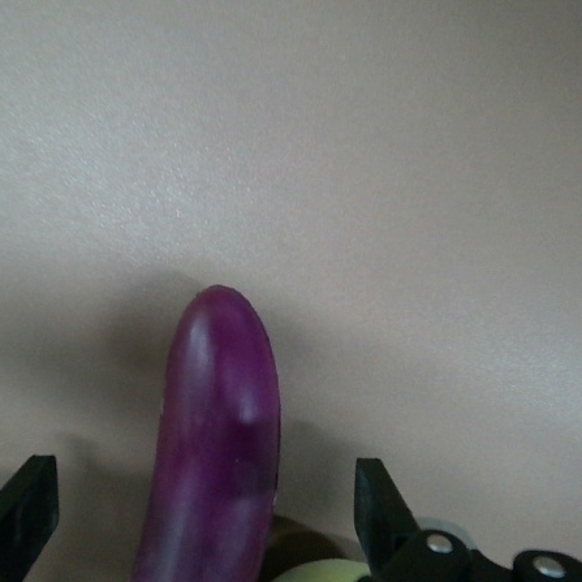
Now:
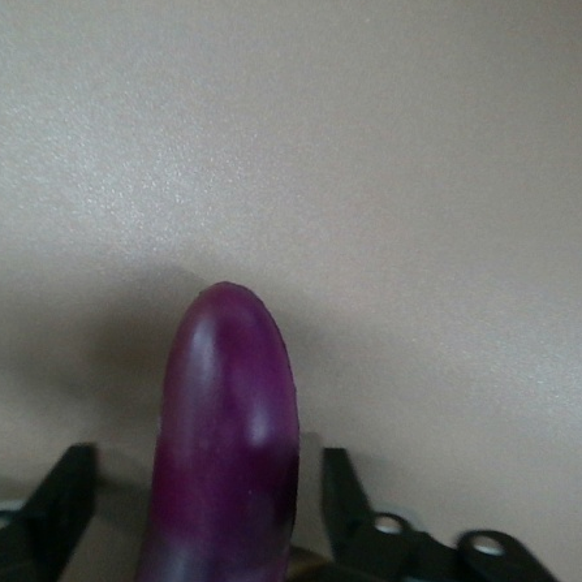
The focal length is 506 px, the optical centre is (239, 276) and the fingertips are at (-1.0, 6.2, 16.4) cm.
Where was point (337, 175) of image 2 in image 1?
[317, 192]
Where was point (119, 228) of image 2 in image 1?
[127, 239]
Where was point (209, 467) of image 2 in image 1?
[203, 439]
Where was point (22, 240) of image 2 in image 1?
[45, 249]
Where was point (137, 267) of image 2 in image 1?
[143, 273]
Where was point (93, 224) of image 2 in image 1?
[105, 236]
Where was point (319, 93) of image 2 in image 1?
[300, 121]
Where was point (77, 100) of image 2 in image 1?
[92, 130]
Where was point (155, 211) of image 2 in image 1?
[158, 224]
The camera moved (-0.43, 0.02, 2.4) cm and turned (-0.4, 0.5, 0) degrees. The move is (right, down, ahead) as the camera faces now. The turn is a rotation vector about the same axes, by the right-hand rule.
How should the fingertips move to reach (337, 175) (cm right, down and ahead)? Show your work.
Same point in image 1: (317, 192)
Lens distortion: small
Corrected for the turn = (317, 192) rotated by (0.4, -0.5, 0) degrees = (313, 188)
Parallax in x = 313 − 337 = -24 px
Pixels from centre = 313 − 239 = 74 px
Depth = (focal length × move right − pixels from centre × move ahead) / parallax = (506 × (-0.43) − 74 × 2.4) / (-24) = (-217.58 − 177.6) / (-24) = -395.18 / (-24) = 16.5 cm
Right of the camera = (x − centre x) × depth / focal length = (337 − 239) × 16.5 / 506 = 3.2 cm
Down from the camera = (y − centre y) × depth / focal length = (175 − 276) × 16.5 / 506 = -3.3 cm
From the fingertips = (right, down, depth) − fingertips = (3.2, -3.3, 16.5) − (-1.0, 6.2, 16.4) = (4.2, -9.5, 0.1) cm
Is that point where the fingertips would close? no
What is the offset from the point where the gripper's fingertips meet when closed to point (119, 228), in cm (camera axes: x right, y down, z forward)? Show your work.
Same point in image 1: (127, 239)
Lens distortion: small
Corrected for the turn = (127, 239) rotated by (0.4, -0.5, 0) degrees = (122, 235)
Parallax in y = 235 − 228 = 7 px, too small to triangulate
Estimated depth ≈ 15.1 cm
Right of the camera = (x − centre x) × depth / focal length = (119 − 239) × 15.1 / 506 = -3.6 cm
Down from the camera = (y − centre y) × depth / focal length = (228 − 276) × 15.1 / 506 = -1.4 cm
From the fingertips = (right, down, depth) − fingertips = (-3.6, -1.4, 15.1) − (-1.0, 6.2, 16.4) = (-2.6, -7.6, -1.3) cm
Is that point where the fingertips would close? no
